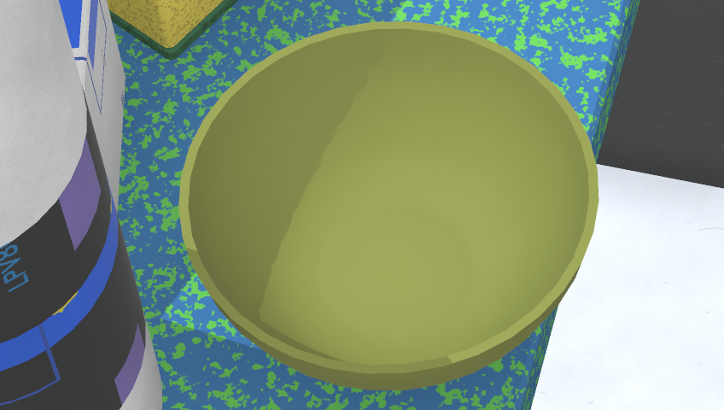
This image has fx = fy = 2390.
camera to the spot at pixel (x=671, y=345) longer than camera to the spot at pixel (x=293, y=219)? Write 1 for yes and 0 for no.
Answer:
1
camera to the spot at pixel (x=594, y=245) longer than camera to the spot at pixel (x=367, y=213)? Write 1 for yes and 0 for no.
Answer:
1
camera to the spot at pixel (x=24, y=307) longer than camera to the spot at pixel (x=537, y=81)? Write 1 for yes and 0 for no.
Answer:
0
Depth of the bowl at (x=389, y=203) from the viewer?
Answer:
Approximately 79.8 cm
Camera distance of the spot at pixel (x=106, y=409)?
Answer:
Approximately 71.3 cm
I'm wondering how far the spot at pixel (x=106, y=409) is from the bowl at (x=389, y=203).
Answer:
Approximately 13.5 cm
